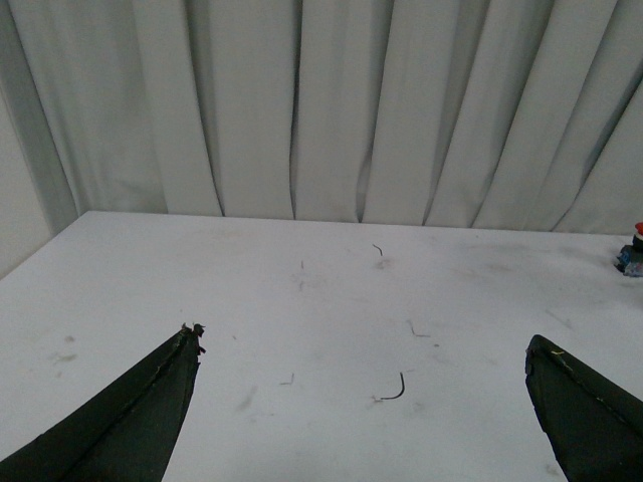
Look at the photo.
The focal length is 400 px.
For this image, determine the depth of pixel (x=35, y=92).
1) 58.2 cm
2) 26.6 cm
3) 127.3 cm

1

How far away does pixel (x=286, y=204) sit from the point where this was shot?
1) 68.6 cm
2) 14.4 cm
3) 31.5 cm

1

Check which of pixel (x=481, y=291) and pixel (x=600, y=457) is farther from the camera.
1) pixel (x=481, y=291)
2) pixel (x=600, y=457)

1

distance camera pixel (x=247, y=323)
1) 48.4 cm
2) 160.9 cm
3) 88.3 cm
4) 293.3 cm

1

